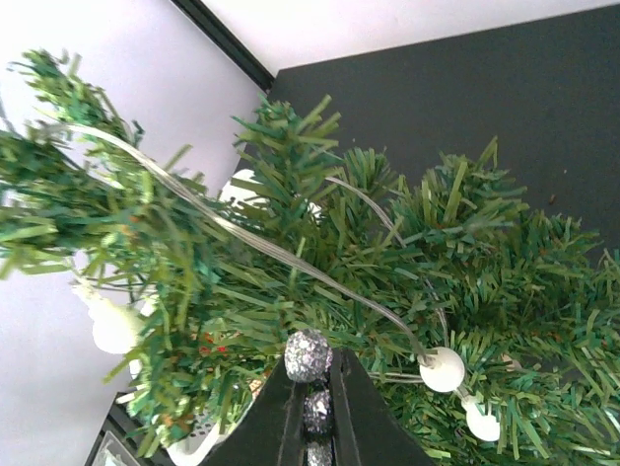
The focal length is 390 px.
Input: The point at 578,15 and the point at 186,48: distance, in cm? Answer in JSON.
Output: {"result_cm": 64.9}
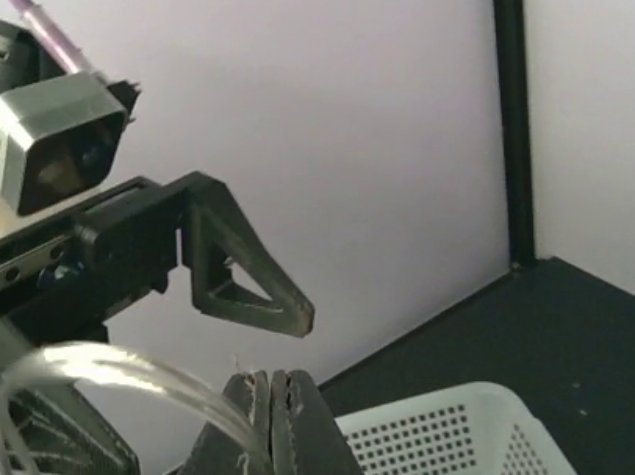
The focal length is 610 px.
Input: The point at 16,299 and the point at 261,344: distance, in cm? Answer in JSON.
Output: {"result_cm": 60.8}
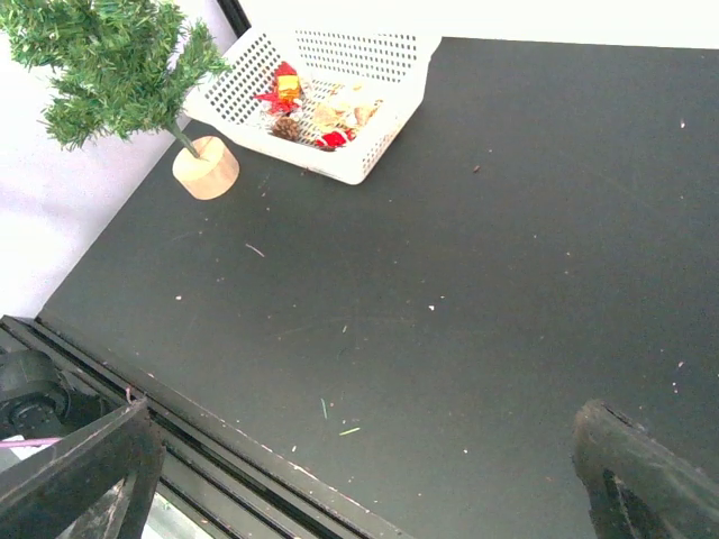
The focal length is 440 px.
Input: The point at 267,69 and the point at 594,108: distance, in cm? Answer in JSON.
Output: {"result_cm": 53.0}
